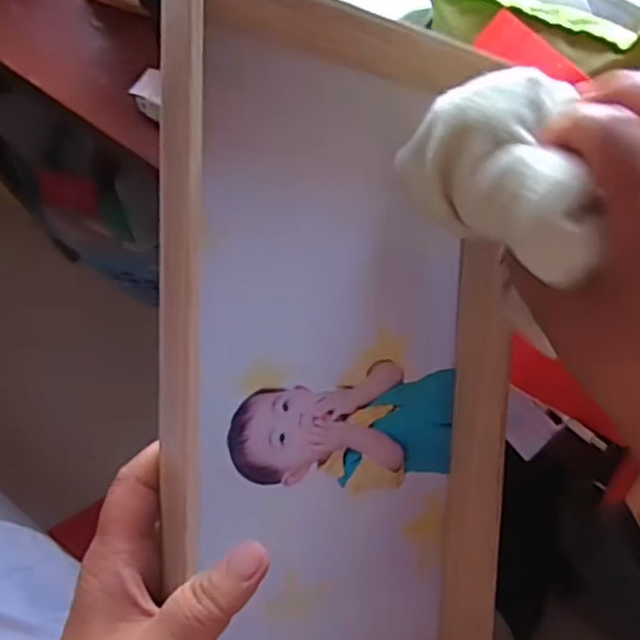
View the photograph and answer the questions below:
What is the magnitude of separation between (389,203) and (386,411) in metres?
0.11

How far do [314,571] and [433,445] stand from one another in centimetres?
9.2

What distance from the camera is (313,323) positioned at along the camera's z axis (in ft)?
1.12

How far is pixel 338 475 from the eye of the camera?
0.32m

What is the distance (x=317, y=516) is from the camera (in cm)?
32.0

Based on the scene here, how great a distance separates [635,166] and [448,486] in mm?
199

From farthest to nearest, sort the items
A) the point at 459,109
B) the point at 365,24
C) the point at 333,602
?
the point at 333,602, the point at 365,24, the point at 459,109

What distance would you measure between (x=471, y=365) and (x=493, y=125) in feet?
0.43

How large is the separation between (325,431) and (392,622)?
126 mm

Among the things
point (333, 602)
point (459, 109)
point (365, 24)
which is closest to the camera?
point (459, 109)

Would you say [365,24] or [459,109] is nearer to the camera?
[459,109]

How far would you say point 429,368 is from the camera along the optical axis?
347mm

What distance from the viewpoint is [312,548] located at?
1.053ft

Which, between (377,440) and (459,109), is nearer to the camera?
(459,109)

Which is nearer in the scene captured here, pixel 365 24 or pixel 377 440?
pixel 365 24

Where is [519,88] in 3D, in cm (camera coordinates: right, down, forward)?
(8.2, -9.2, 26.7)

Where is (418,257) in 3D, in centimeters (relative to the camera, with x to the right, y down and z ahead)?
(5.3, -3.1, 34.5)

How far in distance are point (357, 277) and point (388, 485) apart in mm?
110

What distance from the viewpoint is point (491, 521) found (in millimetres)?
331

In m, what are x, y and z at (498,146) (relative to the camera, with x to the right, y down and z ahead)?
(0.072, -0.067, 0.262)

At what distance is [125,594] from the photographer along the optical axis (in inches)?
10.44

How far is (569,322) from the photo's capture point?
0.26 m

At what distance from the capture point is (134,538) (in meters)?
0.28
